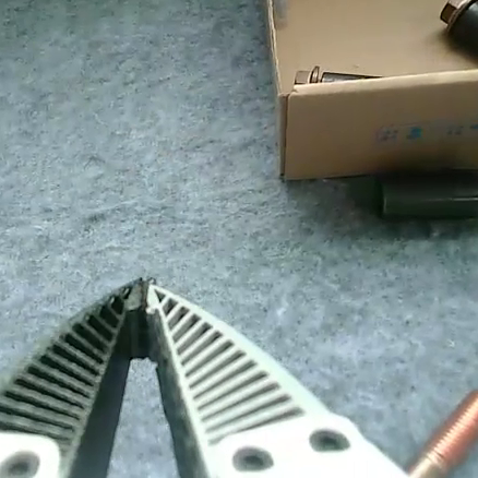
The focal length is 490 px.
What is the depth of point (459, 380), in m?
0.16
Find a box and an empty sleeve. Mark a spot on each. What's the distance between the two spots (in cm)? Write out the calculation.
Box: pixel (392, 118), depth ≈ 17.6 cm
Empty sleeve: pixel (432, 196), depth ≈ 17.9 cm
Offset across the image ≈ 3.2 cm
Depth offset = 17.9 − 17.6 = 0.3 cm
Total distance = √(offset across the image² + depth offset²) = √(3.2² + 0.3²) = 3.2 cm
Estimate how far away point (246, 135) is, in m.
0.23
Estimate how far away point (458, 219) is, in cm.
18.8
